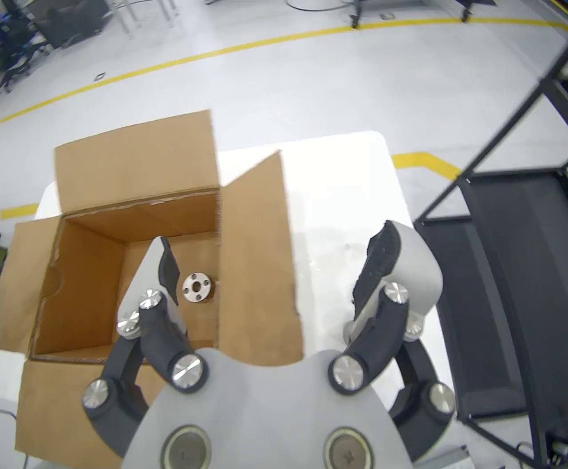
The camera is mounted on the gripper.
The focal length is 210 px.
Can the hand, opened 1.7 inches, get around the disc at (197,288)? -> no
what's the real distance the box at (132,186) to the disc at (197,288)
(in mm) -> 216 millimeters
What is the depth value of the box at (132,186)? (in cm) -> 33.3 centimeters
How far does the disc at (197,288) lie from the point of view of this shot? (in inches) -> 16.4 inches
